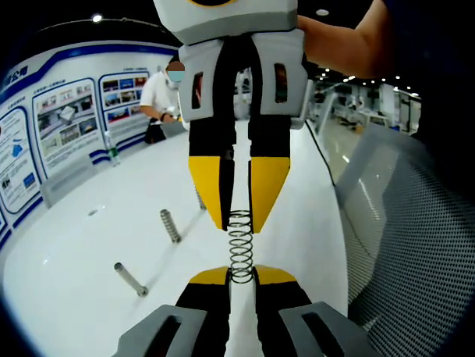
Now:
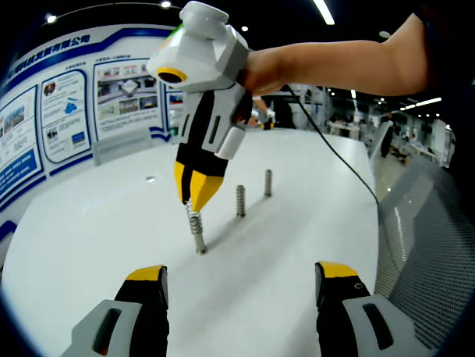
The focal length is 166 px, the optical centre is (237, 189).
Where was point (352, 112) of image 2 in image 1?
hidden
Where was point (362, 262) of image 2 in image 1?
[326, 265]
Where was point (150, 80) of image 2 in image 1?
[86, 102]
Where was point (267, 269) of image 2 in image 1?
hidden
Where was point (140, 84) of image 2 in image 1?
[77, 108]
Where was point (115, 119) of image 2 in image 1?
[59, 152]
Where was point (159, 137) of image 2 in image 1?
[104, 160]
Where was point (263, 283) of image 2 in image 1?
hidden
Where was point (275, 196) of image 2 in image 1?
hidden
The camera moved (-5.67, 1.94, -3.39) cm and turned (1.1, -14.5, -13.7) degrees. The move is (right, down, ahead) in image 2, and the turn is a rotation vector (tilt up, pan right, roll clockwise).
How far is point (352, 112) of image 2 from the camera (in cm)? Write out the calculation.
In image 1: hidden, so can't triangulate
Depth ≈ 337.0 cm
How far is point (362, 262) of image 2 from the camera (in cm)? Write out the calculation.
In image 1: (326, 265)
Lens distortion: too large to triangulate
Depth ≈ 16.9 cm
